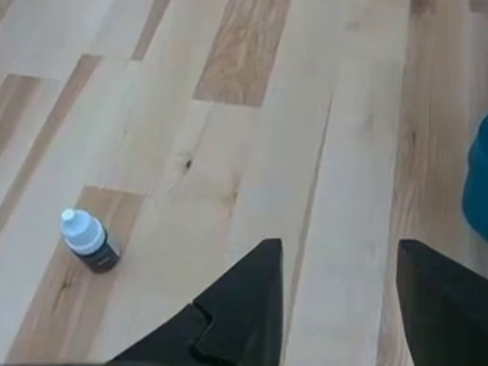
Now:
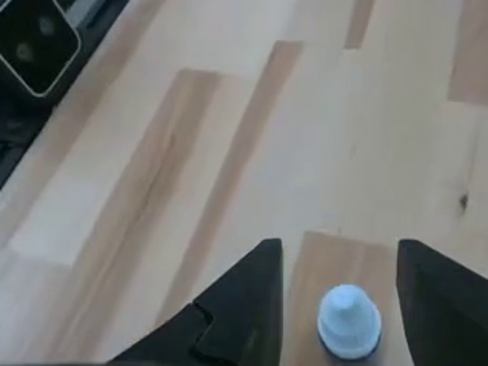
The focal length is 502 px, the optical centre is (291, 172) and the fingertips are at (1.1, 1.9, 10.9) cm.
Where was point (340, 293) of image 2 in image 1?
[68, 211]
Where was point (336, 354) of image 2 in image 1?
[76, 251]
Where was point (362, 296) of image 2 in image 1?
[83, 212]
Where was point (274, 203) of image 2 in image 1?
[66, 168]
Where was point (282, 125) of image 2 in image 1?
[79, 115]
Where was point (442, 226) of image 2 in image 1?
[172, 181]
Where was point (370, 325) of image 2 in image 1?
[90, 229]
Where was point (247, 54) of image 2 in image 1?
[60, 63]
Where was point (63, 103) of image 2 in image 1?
out of view
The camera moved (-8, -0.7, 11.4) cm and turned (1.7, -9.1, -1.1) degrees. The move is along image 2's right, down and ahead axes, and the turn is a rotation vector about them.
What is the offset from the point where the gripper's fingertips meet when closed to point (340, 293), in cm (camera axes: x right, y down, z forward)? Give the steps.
In image 1: (68, 211)
Lens distortion: small
Without the rotation = (68, 211) rotated by (-1.7, 9.1, 1.1) degrees = (157, 220)
Disparity in x = 157 - 340 = -183 px
Pixels from centre = 157 - 291 = -134 px
Depth = (focal length · move right - pixels from centre · move ahead) / disparity = (502 · (-8) - (-134) · 11.4) / (-183) = (-4016 - (-1527.6)) / (-183) = -2488.4 / (-183) = 13.6 cm
Right of the camera = (x - centre x) · depth / focal length = (340 - 291) · 13.6 / 502 = 1.3 cm
Down from the camera = (y - centre y) · depth / focal length = (293 - 172) · 13.6 / 502 = 3.3 cm
Offset = (right, down, depth) - fingertips = (1.3, 3.3, 13.6) - (1.1, 1.9, 10.9) = (0.2, 1.4, 2.7) cm
Would closing now pinch that exact spot? no
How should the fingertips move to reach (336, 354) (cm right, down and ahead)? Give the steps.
In image 1: (76, 251)
Lens distortion: small
Without the rotation = (76, 251) rotated by (-1.7, 9.1, 1.1) degrees = (163, 259)
Disparity in x = 163 - 336 = -173 px
Pixels from centre = 163 - 291 = -128 px
Depth = (focal length · move right - pixels from centre · move ahead) / disparity = (502 · (-8) - (-128) · 11.4) / (-173) = (-4016 - (-1459.2)) / (-173) = -2556.8 / (-173) = 14.8 cm
Right of the camera = (x - centre x) · depth / focal length = (336 - 291) · 14.8 / 502 = 1.3 cm
Down from the camera = (y - centre y) · depth / focal length = (354 - 172) · 14.8 / 502 = 5.4 cm
Offset = (right, down, depth) - fingertips = (1.3, 5.4, 14.8) - (1.1, 1.9, 10.9) = (0.2, 3.5, 3.9) cm
Would closing now pinch that exact spot? no
